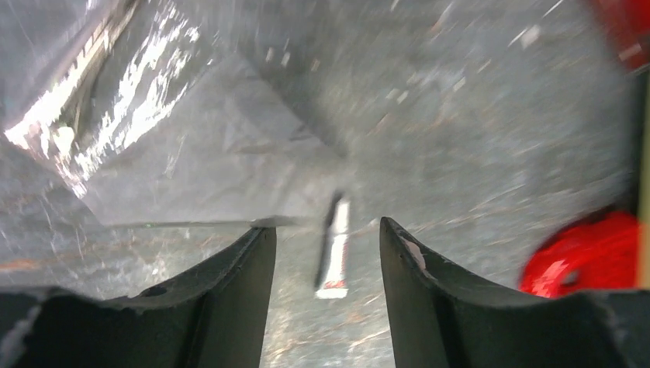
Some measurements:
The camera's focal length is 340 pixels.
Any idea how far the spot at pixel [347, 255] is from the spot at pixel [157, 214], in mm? 109 millimeters.
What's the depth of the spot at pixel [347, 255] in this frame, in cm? 20.7 centimeters.
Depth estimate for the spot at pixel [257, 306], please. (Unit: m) 0.110 meters.
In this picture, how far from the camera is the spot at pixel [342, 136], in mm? 173 millimeters.
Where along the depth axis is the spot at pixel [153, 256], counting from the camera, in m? 0.182 meters.
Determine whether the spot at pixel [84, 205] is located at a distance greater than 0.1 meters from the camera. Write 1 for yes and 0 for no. 1
